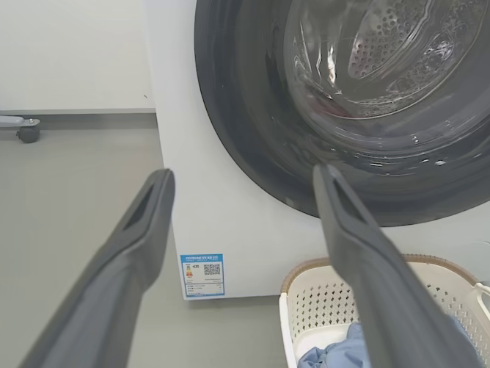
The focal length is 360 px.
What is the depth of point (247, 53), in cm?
37.7
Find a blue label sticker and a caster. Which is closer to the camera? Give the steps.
Blue label sticker: pixel (202, 266), depth: about 55.3 cm
Caster: pixel (28, 134), depth: about 100.5 cm
Depths: 55.3 < 100.5
Closer: blue label sticker
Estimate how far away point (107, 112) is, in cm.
102.0
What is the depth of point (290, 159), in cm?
43.4
